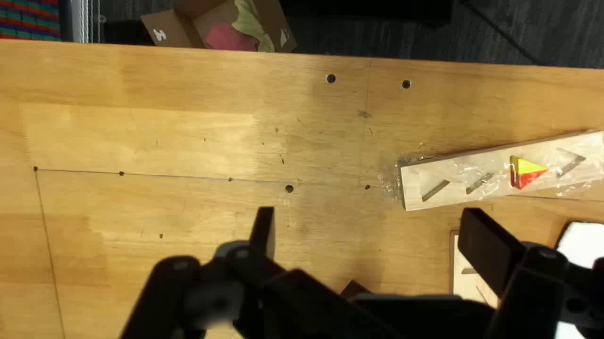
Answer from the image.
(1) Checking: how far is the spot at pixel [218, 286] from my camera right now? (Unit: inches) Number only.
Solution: 4.4
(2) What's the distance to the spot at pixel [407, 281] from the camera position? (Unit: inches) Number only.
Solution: 16.8
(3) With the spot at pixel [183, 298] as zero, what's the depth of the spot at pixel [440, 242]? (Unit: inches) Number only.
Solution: 12.6
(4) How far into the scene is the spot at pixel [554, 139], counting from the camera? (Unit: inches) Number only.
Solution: 14.5
